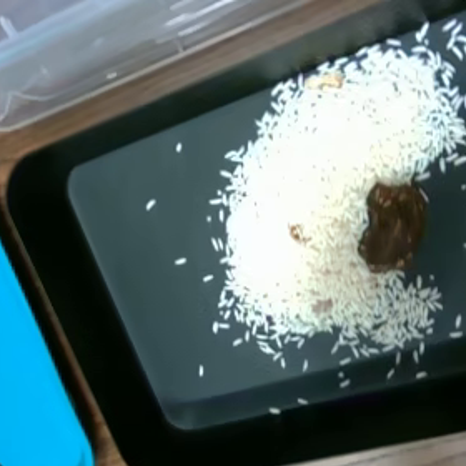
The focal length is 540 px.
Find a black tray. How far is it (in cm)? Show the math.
Position in the image: (385, 425)
Endpoints: (309, 34), (388, 444)
Apparent span = √((388 - 309)² + (444 - 34)²) = 418 px
Physical span ≈ 20.4 cm
Distance from the camera = focal length × physical span / apparent span = 540 × 20.4 / 418 = 26.4 cm
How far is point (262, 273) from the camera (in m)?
0.284
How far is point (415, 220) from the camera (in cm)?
24.4
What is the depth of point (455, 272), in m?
0.264
